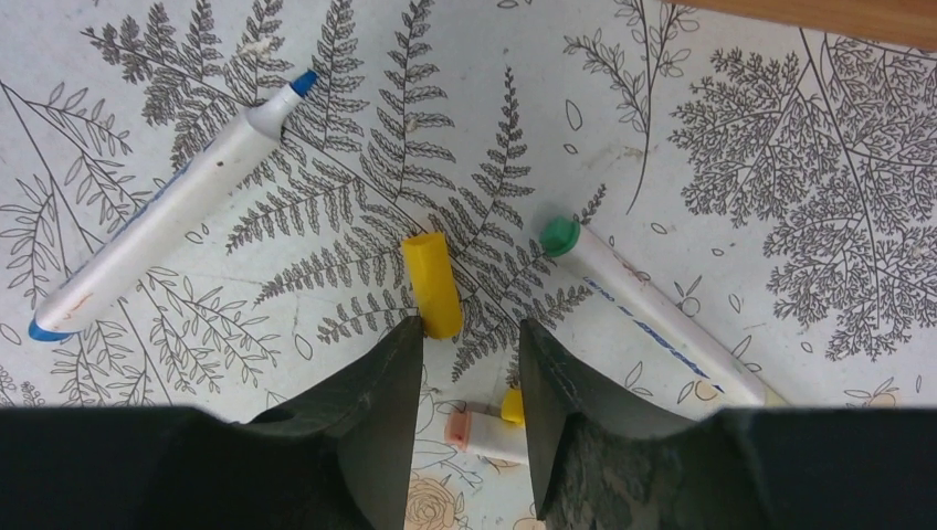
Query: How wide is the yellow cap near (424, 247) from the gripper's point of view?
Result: 12 millimeters
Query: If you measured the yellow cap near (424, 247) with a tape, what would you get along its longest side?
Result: 33 millimeters
